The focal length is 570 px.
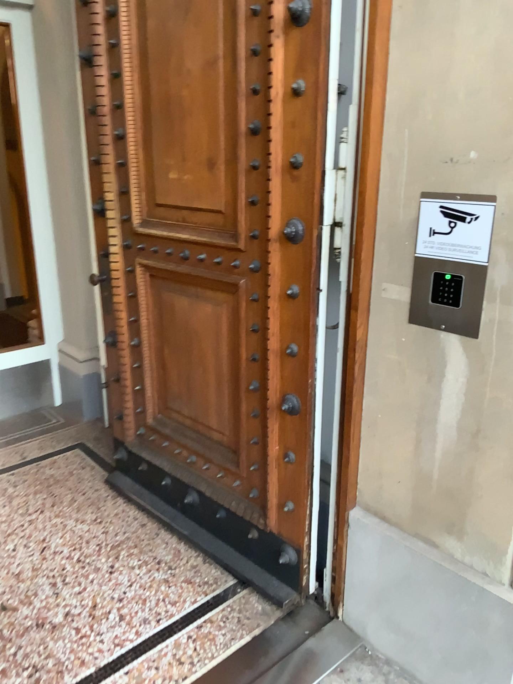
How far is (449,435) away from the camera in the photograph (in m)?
1.55

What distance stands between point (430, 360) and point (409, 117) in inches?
25.3

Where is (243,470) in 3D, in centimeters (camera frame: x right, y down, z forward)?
(-5, 51, 214)

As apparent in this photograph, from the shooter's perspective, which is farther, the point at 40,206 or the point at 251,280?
the point at 40,206

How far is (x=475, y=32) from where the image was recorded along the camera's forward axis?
1294mm

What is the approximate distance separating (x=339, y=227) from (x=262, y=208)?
29 cm

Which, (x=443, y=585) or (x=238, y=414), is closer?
(x=443, y=585)

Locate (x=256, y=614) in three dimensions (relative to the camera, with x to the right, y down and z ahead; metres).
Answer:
(0.00, 0.99, 2.01)

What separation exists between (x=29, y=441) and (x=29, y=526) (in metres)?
0.78

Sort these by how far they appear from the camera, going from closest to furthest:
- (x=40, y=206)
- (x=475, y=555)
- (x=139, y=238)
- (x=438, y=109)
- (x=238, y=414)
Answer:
(x=438, y=109)
(x=475, y=555)
(x=238, y=414)
(x=139, y=238)
(x=40, y=206)

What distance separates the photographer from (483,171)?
134 centimetres

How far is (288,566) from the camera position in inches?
82.0

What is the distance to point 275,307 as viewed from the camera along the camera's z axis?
1823 mm

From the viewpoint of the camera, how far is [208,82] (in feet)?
6.11

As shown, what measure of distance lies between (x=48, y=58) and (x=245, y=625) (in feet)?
9.50

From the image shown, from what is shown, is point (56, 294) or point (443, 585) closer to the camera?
point (443, 585)

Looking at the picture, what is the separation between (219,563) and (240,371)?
0.80 meters

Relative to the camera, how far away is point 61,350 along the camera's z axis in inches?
140

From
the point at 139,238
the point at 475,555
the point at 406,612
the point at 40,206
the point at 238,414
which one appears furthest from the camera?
the point at 40,206

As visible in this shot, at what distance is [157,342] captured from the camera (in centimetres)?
238

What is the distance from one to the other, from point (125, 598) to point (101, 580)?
5.6 inches

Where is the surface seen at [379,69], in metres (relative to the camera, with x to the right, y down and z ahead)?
(0.32, -0.69, 1.49)

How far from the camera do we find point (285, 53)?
1.58 meters
